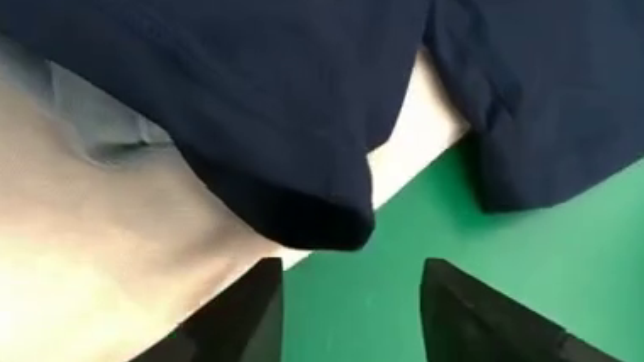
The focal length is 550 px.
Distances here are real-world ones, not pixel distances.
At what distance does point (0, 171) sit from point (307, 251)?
8.6 cm

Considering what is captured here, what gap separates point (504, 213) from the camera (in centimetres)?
21.3

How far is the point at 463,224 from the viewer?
0.201 metres

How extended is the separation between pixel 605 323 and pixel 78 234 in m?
0.193

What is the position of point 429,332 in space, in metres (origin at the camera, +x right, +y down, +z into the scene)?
(0.018, 0.026, 0.096)

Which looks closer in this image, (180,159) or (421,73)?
(180,159)

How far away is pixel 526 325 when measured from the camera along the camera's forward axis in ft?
0.250

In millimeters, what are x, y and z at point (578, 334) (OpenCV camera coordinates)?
(94, 57, 207)

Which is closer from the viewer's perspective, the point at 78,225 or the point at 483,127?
the point at 78,225

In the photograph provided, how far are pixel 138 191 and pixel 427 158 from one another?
0.106m

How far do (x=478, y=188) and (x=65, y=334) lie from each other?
152 millimetres

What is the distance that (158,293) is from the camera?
0.138 meters

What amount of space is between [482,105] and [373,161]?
0.186 ft

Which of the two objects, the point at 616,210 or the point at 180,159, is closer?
the point at 180,159

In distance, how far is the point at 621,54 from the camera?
0.271 m

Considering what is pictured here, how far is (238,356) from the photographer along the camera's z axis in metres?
0.065

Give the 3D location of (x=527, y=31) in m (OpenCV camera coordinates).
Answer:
(0.089, -0.065, 0.245)

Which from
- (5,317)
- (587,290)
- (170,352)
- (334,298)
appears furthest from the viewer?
(587,290)

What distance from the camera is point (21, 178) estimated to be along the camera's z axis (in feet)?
0.430

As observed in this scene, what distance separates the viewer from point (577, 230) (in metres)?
0.229

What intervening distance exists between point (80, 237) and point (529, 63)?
191 millimetres

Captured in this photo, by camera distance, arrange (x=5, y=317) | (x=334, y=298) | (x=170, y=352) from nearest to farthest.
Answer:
(x=170, y=352), (x=5, y=317), (x=334, y=298)

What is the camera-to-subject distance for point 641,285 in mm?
236
